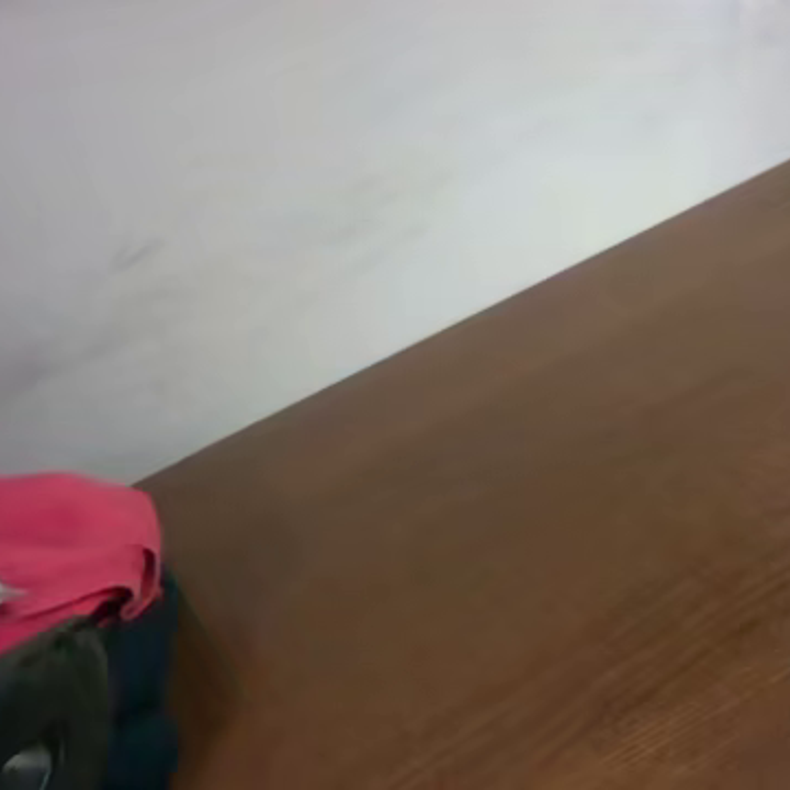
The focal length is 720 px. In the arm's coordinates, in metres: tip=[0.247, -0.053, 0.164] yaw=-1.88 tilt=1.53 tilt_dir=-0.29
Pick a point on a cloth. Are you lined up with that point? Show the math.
Cloth: at (55, 534)
Spot straight below the gripper: below the picture
Offset right in the picture ≈ -0.237 m
Offset up in the picture ≈ 0.203 m
Picture right, in the arm's axes = (cos(yaw), sin(yaw)) = (cos(-1.88), sin(-1.88)) = (-0.304, -0.953)
Picture up, in the arm's axes = (-sin(yaw), cos(yaw)) = (0.953, -0.304)
Move = offset right × picture right + offset up × picture up = -0.237 × (-0.304, -0.953) + 0.203 × (0.953, -0.304) = (0.266, 0.164) m
New position = tip + move = (0.247, -0.053) + (0.266, 0.164) = (0.513, 0.111) m
Length of the move = √(0.266² + 0.164²) = 0.312 m
Lined up (within 0.02 m)? 0.312 ≥ 0.02, so no
